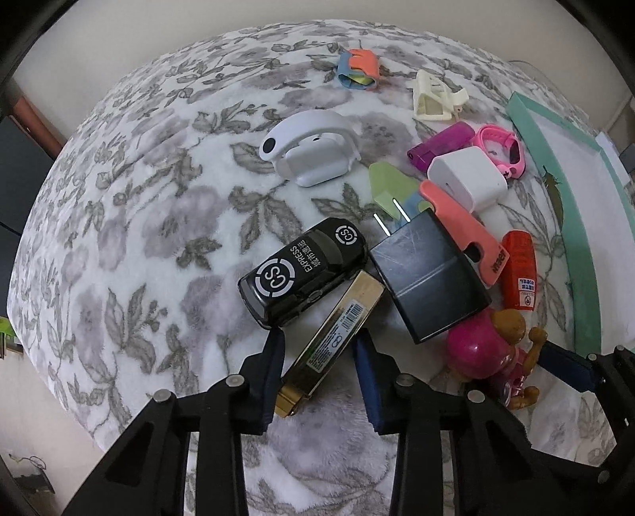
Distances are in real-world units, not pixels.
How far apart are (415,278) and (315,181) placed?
91 millimetres

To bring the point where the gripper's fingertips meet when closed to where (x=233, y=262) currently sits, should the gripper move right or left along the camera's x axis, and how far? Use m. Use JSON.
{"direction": "left", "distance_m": 0.051}

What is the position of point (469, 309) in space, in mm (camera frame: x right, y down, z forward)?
(65, 15, 88)

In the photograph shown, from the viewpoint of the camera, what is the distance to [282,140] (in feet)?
0.386

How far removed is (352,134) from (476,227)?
0.090m

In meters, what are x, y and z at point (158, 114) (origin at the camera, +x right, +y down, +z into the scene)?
(-0.203, -0.203, 0.214)

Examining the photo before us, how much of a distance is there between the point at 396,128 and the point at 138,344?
257mm

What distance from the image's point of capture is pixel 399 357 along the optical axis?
12.0 centimetres

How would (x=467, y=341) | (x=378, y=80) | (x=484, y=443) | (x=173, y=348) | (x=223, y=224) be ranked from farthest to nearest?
(x=378, y=80)
(x=223, y=224)
(x=173, y=348)
(x=467, y=341)
(x=484, y=443)

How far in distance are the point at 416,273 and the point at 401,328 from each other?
3.9 cm

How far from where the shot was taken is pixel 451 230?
0.388 feet

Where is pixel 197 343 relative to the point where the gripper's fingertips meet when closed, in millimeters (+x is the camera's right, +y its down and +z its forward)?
(-72, 8, 1)

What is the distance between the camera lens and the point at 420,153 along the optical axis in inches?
5.74

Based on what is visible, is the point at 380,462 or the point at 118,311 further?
the point at 118,311

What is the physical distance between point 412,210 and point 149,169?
0.230 meters

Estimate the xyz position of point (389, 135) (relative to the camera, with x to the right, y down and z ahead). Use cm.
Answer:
(5.8, -10.8, 16.4)

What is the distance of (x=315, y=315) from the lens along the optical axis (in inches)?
5.16

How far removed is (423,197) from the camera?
126 mm

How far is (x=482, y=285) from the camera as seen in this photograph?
8.8cm

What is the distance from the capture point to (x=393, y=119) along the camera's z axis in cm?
17.0

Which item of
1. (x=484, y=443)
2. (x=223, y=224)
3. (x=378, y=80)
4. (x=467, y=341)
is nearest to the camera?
(x=484, y=443)

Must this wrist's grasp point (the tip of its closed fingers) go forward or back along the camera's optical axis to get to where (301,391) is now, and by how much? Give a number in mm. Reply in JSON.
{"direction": "back", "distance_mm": 30}

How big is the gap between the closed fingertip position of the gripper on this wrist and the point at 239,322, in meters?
0.044

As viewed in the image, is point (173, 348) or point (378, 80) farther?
point (378, 80)

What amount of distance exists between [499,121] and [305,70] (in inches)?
8.68

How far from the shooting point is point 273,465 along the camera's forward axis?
0.107m

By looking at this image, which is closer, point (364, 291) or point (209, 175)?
point (364, 291)
